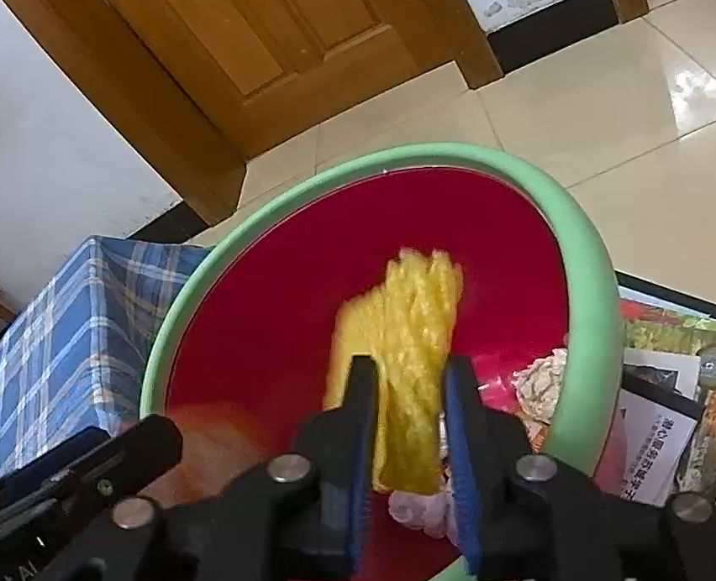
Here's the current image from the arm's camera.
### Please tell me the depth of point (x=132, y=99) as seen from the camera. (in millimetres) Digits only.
1263

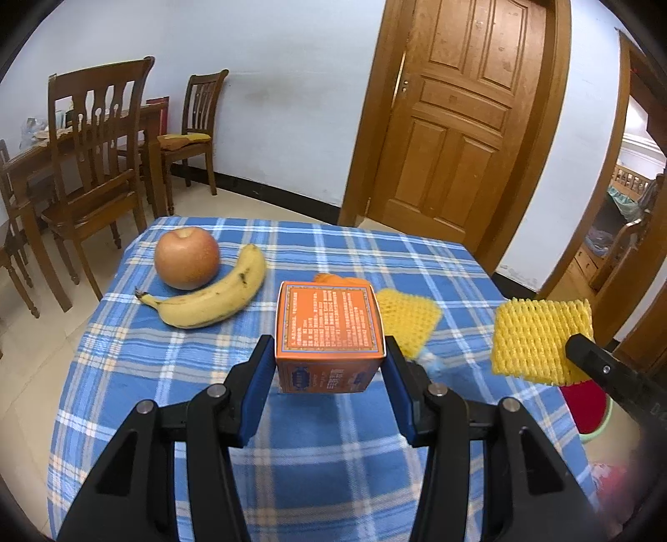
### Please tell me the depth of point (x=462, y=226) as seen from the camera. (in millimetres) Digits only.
1422

